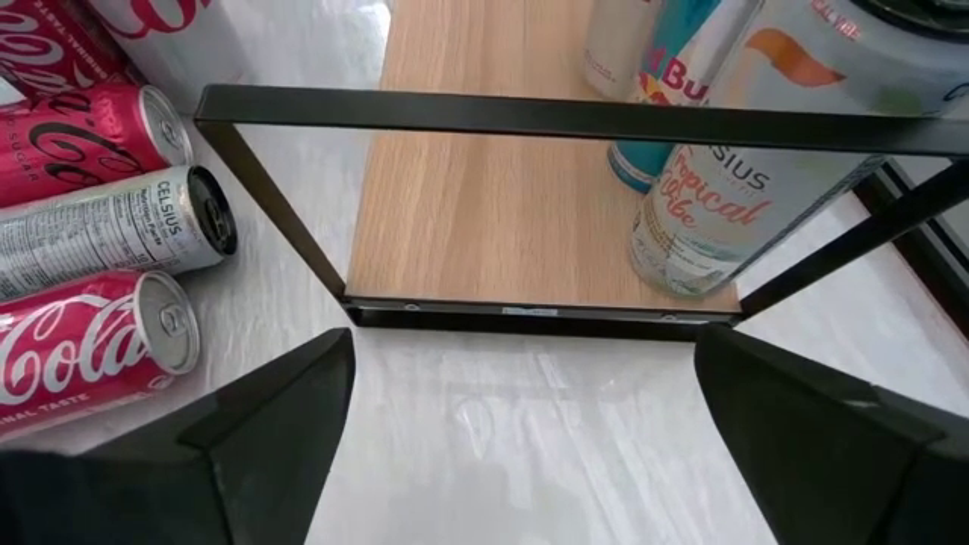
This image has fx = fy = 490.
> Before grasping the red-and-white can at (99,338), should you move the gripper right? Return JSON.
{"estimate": false}
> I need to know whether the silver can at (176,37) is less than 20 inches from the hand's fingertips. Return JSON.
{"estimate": true}
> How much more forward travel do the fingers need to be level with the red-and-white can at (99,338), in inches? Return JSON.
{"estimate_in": 3.7}
